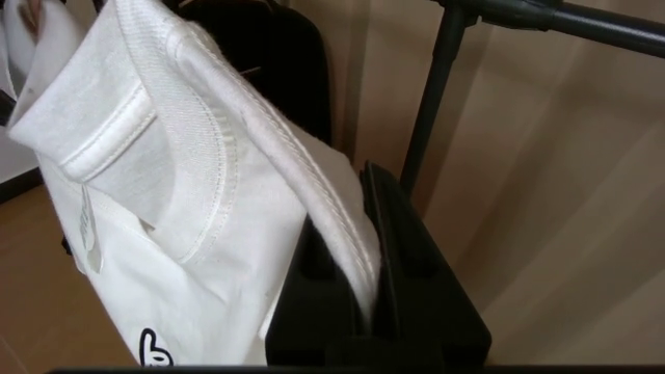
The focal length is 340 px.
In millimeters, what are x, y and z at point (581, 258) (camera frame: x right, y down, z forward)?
(488, 137, 647)

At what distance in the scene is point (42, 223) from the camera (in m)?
1.27

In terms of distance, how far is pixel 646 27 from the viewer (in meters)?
0.23

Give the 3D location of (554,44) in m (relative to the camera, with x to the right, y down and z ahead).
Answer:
(0.324, -0.208, 0.482)

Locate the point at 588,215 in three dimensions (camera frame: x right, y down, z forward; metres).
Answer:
(0.464, 0.050, 0.599)

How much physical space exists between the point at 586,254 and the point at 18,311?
160.9cm

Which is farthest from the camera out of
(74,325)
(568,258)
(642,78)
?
(74,325)

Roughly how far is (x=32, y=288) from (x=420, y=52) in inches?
56.41

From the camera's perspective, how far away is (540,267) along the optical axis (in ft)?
2.33

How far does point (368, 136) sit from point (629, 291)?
0.58m

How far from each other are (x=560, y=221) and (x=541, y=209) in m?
0.04

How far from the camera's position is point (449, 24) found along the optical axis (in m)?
0.31

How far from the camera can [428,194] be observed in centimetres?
77.7

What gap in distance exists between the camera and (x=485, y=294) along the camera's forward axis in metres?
0.84

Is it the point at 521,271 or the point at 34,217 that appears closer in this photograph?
the point at 521,271

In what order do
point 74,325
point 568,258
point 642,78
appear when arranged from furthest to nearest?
1. point 74,325
2. point 568,258
3. point 642,78

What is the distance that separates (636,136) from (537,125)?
13.0 centimetres

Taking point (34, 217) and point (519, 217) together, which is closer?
point (519, 217)

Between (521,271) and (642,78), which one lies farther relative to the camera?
(521,271)

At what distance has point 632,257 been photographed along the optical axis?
590 millimetres

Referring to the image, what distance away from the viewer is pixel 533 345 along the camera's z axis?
32.69 inches

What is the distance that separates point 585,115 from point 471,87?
0.579 ft

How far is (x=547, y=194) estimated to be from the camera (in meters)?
0.62
